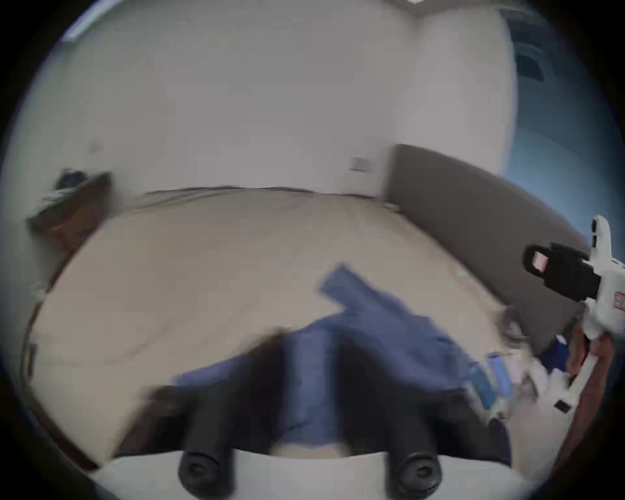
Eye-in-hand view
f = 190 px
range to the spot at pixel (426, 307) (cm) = 51.7
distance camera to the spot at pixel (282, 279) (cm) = 56.1
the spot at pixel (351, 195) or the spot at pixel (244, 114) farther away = spot at pixel (351, 195)
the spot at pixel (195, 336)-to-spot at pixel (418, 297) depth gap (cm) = 20.6
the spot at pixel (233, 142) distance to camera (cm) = 99.2
